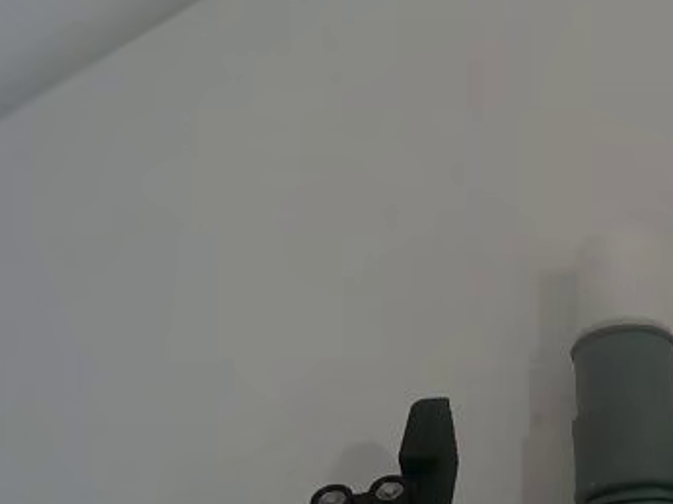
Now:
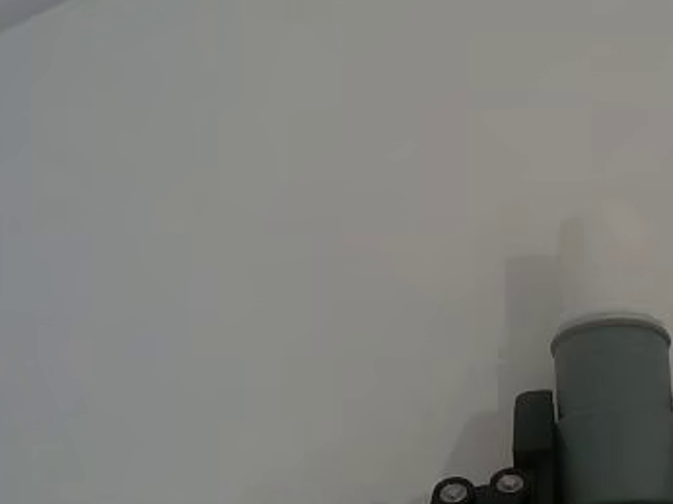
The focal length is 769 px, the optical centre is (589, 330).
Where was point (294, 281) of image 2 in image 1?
[313, 307]
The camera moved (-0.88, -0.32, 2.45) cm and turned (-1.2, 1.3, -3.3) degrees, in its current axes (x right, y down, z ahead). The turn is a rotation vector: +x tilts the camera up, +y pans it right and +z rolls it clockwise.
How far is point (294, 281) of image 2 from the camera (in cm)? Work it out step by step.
In image 1: (313, 307)
Lens distortion: small
With the camera's turn undone = (313, 307) rotated by (1.2, -1.3, 3.3) degrees = (295, 274)
Disparity in y = 274 - 281 = -7 px, too small to triangulate
Depth by eye ~ 17.5 cm
